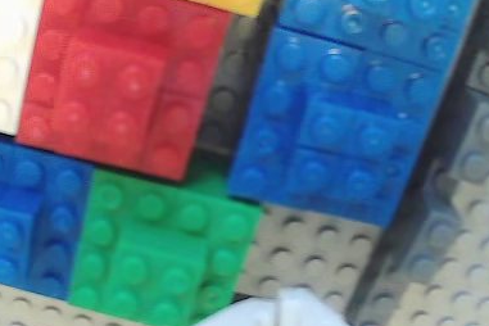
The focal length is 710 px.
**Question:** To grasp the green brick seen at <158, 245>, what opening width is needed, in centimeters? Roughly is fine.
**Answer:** 3

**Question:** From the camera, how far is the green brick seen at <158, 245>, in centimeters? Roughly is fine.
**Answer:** 12

